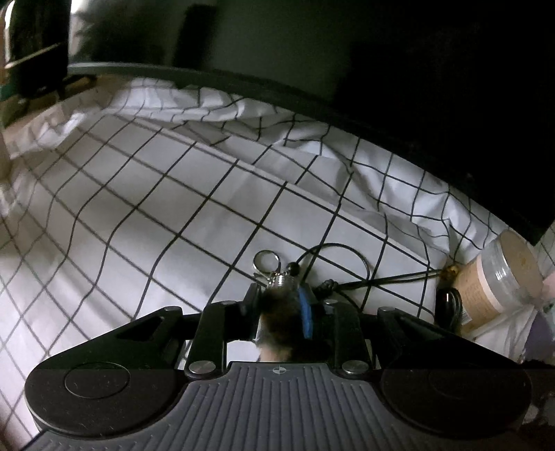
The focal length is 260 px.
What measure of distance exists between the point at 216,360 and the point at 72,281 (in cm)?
19.3

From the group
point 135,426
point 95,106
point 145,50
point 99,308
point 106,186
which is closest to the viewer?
point 135,426

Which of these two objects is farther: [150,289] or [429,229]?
[429,229]

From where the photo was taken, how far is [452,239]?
0.27 m

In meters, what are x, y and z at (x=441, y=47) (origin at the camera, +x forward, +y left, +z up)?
(0.146, -0.140, 0.158)

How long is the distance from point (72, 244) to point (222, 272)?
14.8cm

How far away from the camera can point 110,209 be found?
19.1 centimetres

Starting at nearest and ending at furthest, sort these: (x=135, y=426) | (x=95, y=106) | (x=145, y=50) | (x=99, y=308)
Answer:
1. (x=135, y=426)
2. (x=99, y=308)
3. (x=145, y=50)
4. (x=95, y=106)

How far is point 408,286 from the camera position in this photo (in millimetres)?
187

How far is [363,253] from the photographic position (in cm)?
19.6

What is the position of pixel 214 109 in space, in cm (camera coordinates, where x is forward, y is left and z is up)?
(28.9, 7.8, 15.0)

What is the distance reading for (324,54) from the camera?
0.20m

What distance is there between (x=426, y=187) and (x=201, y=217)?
26.6 centimetres

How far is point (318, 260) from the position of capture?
0.19 m

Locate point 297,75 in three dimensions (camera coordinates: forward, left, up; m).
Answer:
(0.218, -0.019, 0.150)

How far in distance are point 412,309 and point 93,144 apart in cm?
35.0

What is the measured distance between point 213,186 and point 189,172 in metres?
0.03

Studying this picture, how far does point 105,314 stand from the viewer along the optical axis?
0.16 meters

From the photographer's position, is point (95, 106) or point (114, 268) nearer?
point (114, 268)

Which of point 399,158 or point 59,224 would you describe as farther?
point 399,158

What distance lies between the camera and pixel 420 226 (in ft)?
0.91

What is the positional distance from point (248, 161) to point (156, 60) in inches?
7.26

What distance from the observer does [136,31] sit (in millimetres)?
219
